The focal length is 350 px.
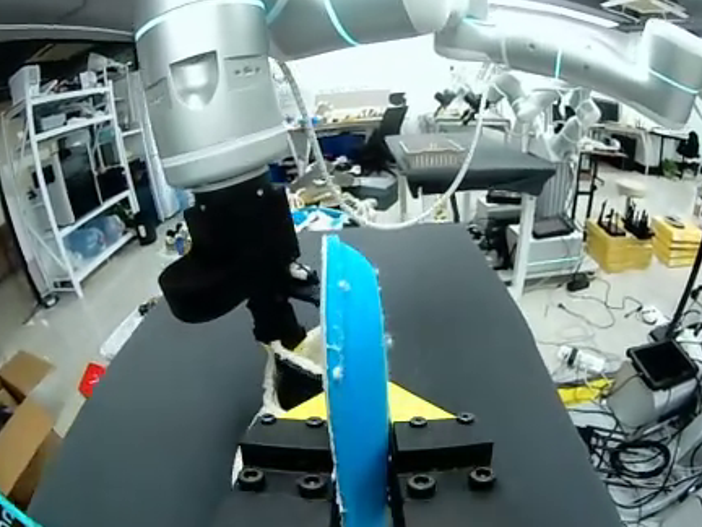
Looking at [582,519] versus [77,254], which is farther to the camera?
[77,254]

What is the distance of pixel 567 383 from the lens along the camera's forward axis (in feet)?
3.816

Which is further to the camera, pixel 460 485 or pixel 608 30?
pixel 608 30

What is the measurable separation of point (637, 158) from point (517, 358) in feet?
19.657

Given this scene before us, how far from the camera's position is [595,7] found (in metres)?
2.939

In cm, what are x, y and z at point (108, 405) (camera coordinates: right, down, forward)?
(-37.4, 21.6, 39.5)

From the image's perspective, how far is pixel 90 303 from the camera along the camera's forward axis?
2226mm

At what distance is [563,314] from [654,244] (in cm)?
126.8

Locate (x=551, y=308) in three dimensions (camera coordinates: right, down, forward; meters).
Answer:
(1.087, 0.246, 1.633)

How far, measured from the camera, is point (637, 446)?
713 mm

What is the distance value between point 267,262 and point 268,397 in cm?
14.8

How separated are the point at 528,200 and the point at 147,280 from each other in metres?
2.739

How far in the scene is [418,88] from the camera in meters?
4.282

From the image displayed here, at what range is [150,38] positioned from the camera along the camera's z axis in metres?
0.158

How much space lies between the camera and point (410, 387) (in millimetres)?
401

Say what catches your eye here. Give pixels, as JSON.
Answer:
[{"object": "blue insole", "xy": [345, 334]}]

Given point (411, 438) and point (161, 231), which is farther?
point (161, 231)

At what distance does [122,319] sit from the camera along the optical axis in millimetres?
1987
